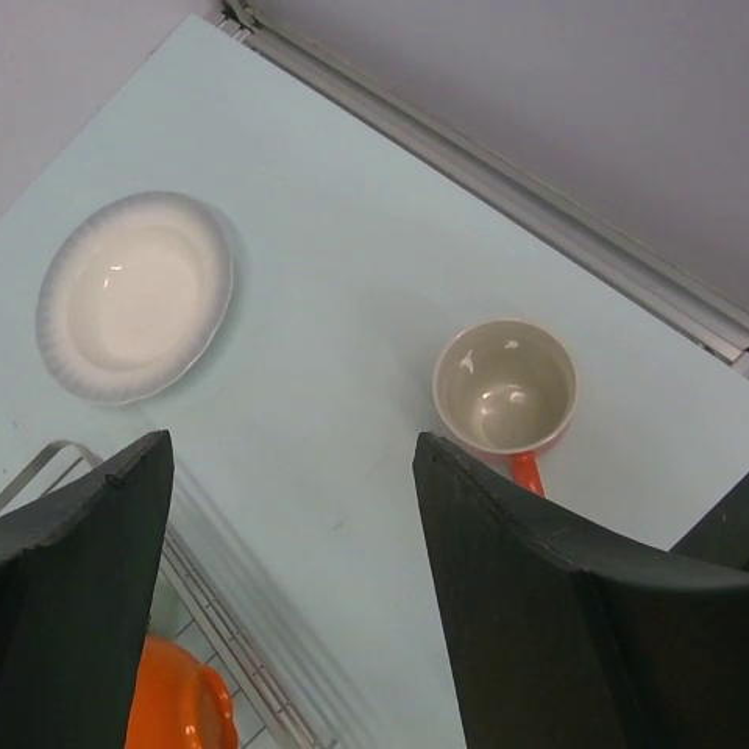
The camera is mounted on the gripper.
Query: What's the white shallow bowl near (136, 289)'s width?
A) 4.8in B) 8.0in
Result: B
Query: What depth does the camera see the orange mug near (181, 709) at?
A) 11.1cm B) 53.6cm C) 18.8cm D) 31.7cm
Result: D
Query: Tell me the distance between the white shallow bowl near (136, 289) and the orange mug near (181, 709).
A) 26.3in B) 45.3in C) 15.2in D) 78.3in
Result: C
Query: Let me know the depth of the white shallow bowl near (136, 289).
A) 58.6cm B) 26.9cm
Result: A
